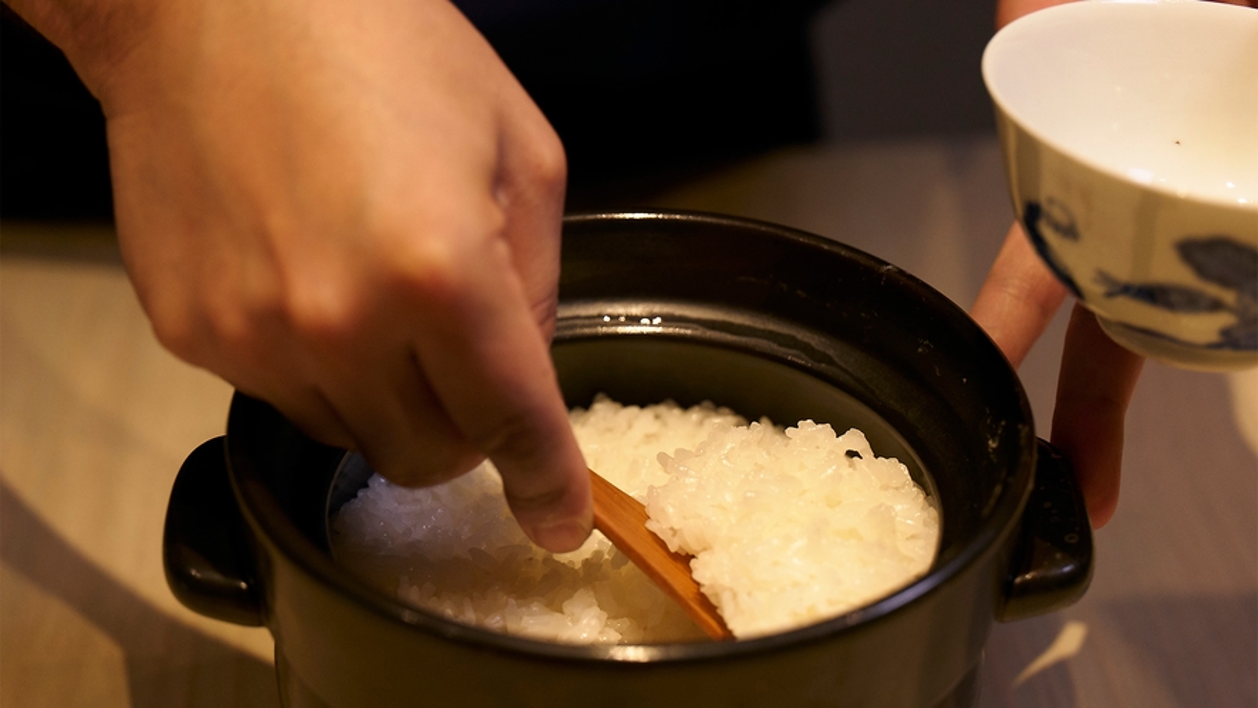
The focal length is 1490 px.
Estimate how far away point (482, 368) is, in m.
0.280
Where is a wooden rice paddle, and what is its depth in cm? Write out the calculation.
Position in the image: (653, 555)
Edges: (590, 471), (727, 639)
Span in pixels = sqrt((727 - 590)^2 + (639 - 471)^2) = 217 px
Real span: about 5.0 cm
Distance from the camera = focal length * real span / span in pixels = 1490 * 5.0 / 217 = 34.3 cm
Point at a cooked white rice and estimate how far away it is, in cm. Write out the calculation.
Position in the image: (695, 499)
Edges: (337, 555), (934, 512)
Span in pixels = sqrt((934 - 337)^2 + (555 - 512)^2) = 599 px
Real span: about 14.6 cm
Distance from the camera = focal length * real span / span in pixels = 1490 * 14.6 / 599 = 36.3 cm
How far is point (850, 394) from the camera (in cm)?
38.7
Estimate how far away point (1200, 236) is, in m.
0.284
